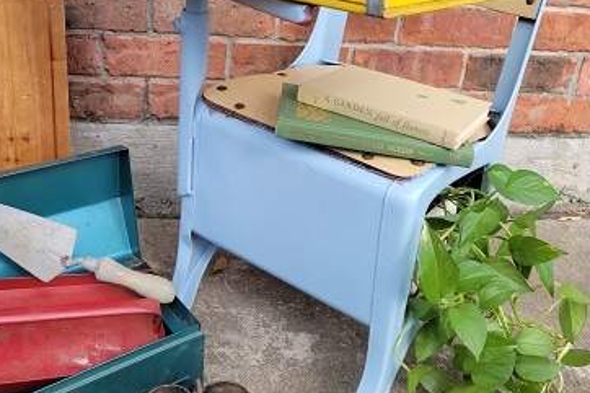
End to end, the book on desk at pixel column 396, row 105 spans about 22.2 cm.
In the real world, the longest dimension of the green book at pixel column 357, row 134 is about 23.0 cm.
